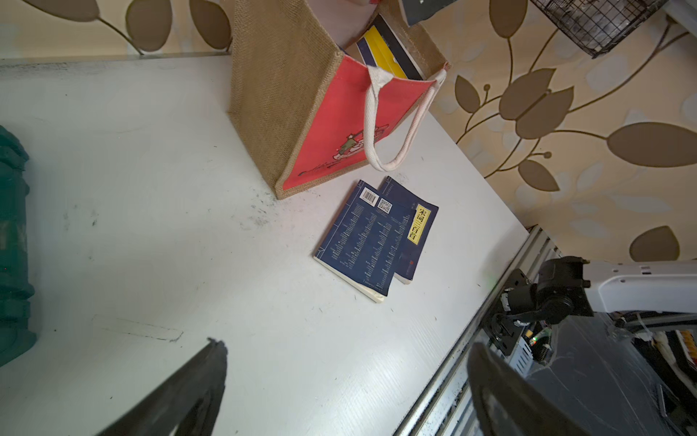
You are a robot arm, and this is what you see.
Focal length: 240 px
Align with the yellow-label book at pixel x=418, y=226: left or right?
Answer:
Right.
Euclidean distance, fingertips → the barcode-side book at pixel x=362, y=238?
Answer:
~32.9 cm.
distance from camera to the yellow-label book at pixel x=418, y=226?
Answer:
~48.6 cm.
